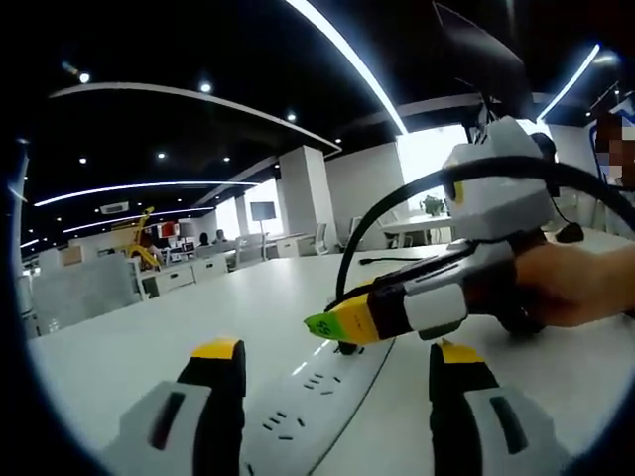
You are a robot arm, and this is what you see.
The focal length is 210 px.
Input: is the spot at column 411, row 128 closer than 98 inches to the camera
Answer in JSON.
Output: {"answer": false}
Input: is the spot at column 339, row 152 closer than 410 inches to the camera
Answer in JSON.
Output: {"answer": true}
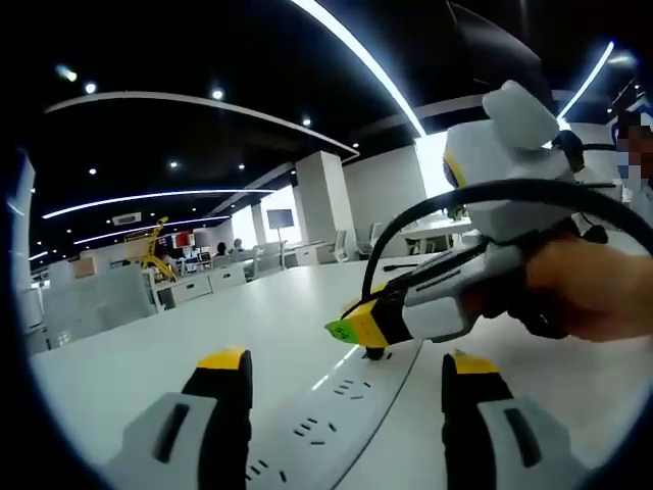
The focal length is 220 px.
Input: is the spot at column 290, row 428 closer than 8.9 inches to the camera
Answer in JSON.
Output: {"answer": true}
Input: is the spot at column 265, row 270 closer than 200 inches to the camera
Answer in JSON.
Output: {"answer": true}
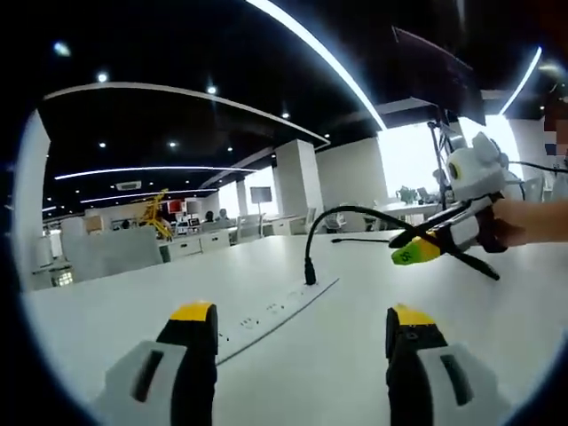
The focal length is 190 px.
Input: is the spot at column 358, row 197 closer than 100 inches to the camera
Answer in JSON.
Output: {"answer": false}
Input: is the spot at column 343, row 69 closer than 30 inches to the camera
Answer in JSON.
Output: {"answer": false}
